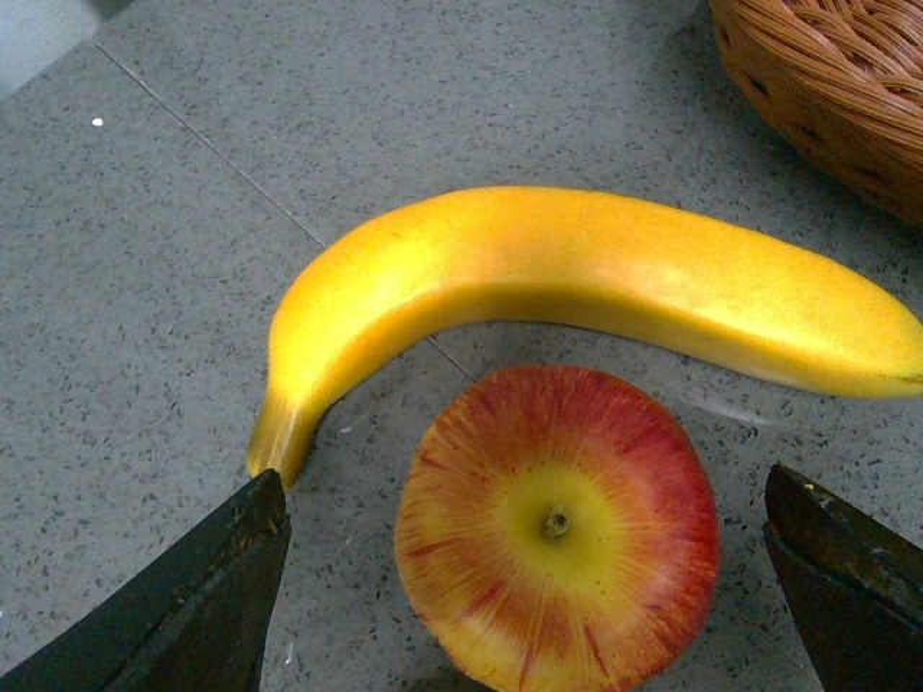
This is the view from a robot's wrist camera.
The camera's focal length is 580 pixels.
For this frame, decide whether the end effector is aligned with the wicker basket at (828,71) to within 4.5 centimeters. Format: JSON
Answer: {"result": false}
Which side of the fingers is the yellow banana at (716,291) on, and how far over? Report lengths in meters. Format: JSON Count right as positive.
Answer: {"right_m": 0.059}
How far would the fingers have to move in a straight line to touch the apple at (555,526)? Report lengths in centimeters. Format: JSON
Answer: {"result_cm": 1.5}
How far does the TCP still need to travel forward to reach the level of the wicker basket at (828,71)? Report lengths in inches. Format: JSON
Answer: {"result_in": 3.0}
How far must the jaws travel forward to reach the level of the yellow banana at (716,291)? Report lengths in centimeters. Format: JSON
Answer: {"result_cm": 6.2}
